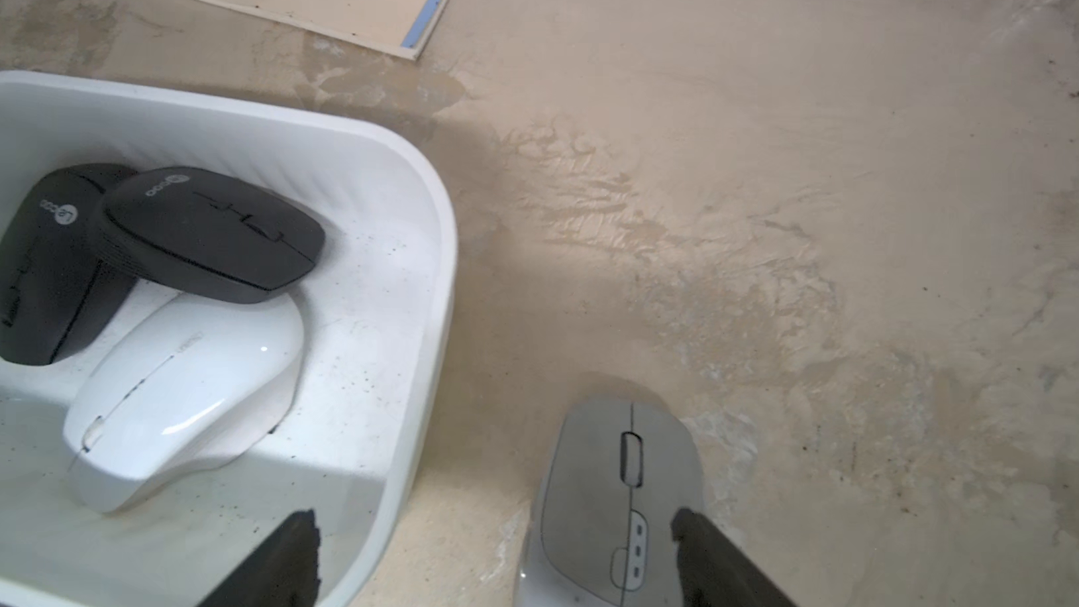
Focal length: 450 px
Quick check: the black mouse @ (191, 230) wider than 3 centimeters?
yep
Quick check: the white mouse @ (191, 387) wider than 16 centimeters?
nope
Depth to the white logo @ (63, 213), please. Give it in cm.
It's 21.1 centimeters away.
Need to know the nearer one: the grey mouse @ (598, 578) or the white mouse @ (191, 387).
The grey mouse is closest.
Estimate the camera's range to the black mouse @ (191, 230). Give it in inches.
About 7.4 inches.
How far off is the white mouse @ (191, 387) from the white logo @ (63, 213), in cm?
About 11.0 centimeters, straight-line.
